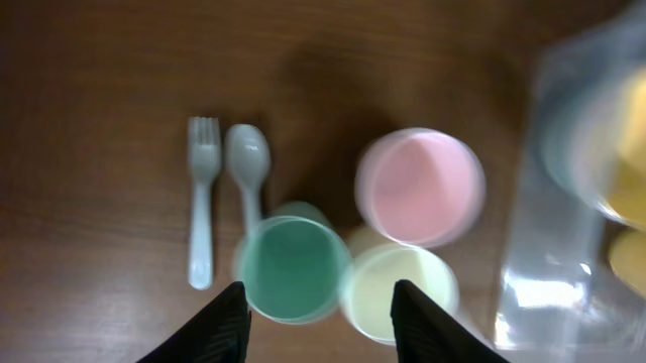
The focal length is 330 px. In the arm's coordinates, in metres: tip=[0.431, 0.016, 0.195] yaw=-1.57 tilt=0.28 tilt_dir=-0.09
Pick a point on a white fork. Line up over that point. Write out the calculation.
White fork: at (205, 155)
Where the gripper would land: (317, 179)
Error right in the picture ≈ -0.098 m
Error up in the picture ≈ 0.022 m
Picture right, in the arm's axes = (cos(yaw), sin(yaw)) = (cos(-1.57), sin(-1.57)) = (0.001, -1.000)
Picture up, in the arm's axes = (-sin(yaw), cos(yaw)) = (1.000, 0.001)
Move = error right × picture right + error up × picture up = -0.098 × (0.001, -1.000) + 0.022 × (1.000, 0.001) = (0.022, 0.098) m
Target = tip + move = (0.431, 0.016) + (0.022, 0.098) = (0.453, 0.114) m
Length of the move = √(0.022² + 0.098²) = 0.100 m
Lined up to begin with (within 0.02 m)? 0.100 ≥ 0.02, so no
